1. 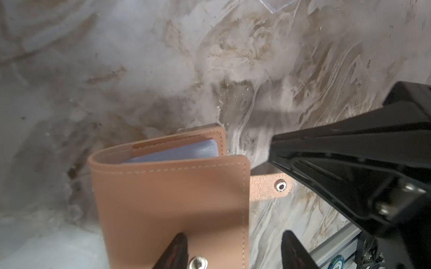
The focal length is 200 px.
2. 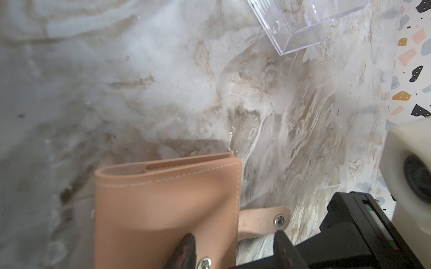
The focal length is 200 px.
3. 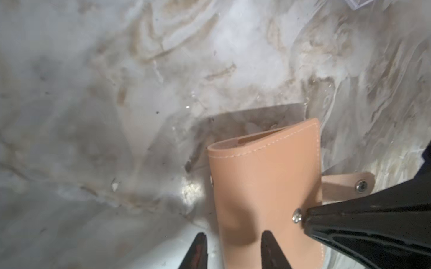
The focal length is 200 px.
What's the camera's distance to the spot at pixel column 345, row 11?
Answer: Maybe 13.1 centimeters.
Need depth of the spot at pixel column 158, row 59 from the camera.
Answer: Looks like 9.0 centimeters.
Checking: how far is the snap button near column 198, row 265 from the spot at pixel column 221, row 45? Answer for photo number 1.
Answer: ~11.8 centimeters
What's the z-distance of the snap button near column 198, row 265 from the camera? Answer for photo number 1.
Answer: Somewhere near 10.3 centimeters.
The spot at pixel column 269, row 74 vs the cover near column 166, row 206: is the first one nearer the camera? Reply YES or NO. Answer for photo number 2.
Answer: NO.
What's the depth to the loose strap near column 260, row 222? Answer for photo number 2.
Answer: 14.7 centimeters from the camera.
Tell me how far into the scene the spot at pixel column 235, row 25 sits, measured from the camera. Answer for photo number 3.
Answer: About 10.1 centimeters.
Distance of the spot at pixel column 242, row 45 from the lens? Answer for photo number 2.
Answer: 12.8 centimeters, roughly.
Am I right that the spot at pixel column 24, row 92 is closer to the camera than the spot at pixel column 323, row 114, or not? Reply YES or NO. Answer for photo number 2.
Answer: YES.
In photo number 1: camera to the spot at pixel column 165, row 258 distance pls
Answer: Approximately 8.0 centimeters.
